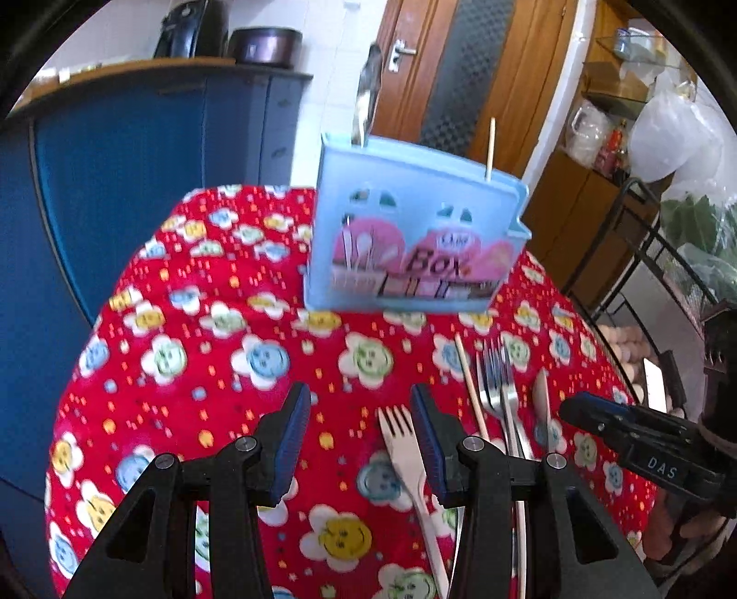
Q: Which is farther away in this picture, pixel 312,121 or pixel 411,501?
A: Pixel 312,121.
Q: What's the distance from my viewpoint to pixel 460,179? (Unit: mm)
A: About 165mm.
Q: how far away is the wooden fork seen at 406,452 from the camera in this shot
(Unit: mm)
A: About 156mm.
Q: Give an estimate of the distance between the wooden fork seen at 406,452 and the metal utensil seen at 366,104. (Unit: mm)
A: About 246mm.
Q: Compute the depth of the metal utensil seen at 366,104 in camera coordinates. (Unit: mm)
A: About 175mm.
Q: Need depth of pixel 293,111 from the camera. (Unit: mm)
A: About 1020mm.
